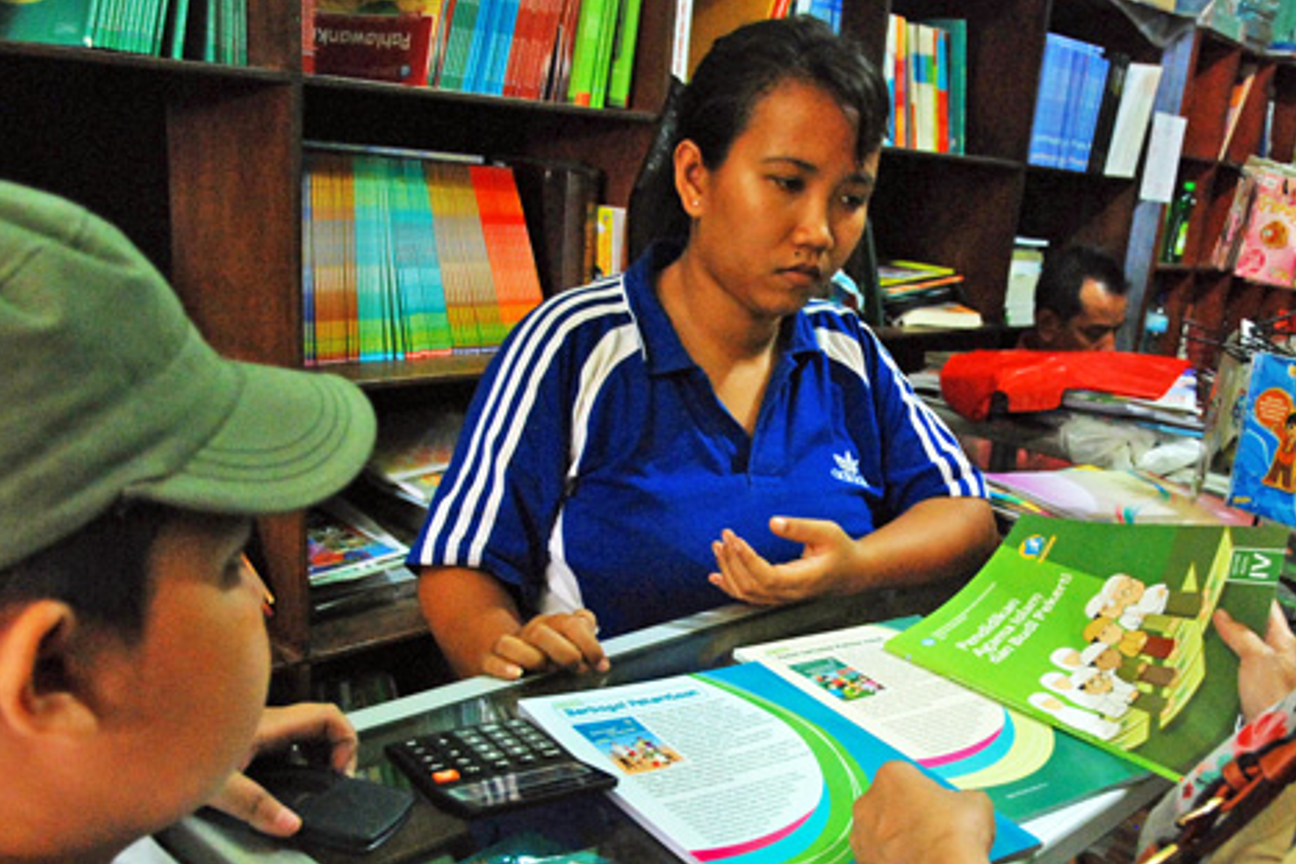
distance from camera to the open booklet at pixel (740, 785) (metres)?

Estimated at 0.793m.

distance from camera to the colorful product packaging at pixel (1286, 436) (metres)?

Estimated at 1.260m.

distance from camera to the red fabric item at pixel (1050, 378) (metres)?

Estimated at 1.794m.

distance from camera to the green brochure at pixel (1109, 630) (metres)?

Estimated at 1.020m.

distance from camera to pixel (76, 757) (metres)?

Estimated at 0.526m.

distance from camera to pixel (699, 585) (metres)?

Estimated at 1.231m.

